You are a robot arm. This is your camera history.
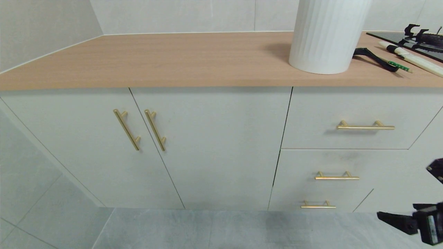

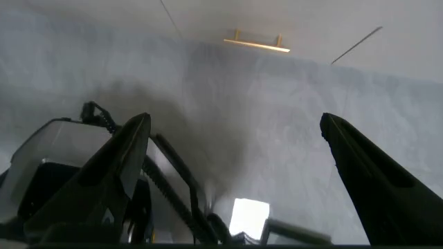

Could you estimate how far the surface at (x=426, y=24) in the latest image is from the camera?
Around 40.1 cm
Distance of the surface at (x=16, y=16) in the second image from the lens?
Around 76.4 cm
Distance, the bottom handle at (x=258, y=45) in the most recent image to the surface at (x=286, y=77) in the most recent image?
Around 18.0 cm
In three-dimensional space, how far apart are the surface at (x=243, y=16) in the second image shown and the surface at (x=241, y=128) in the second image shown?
Around 34.7 cm
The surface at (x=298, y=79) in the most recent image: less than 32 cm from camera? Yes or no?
No
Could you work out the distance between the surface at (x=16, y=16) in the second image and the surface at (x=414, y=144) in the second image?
Around 134.2 cm
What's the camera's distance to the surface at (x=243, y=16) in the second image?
Around 46.4 cm
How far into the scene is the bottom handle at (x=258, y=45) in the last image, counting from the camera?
Around 56.6 cm
